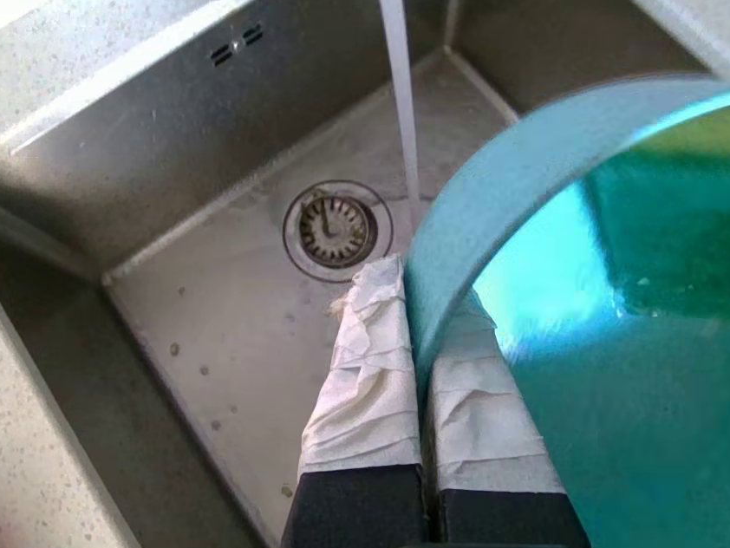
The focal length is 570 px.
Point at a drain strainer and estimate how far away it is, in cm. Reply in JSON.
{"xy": [338, 229], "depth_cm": 59.4}
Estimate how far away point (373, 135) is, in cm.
62.0
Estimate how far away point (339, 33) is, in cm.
52.5
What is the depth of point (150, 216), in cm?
56.1
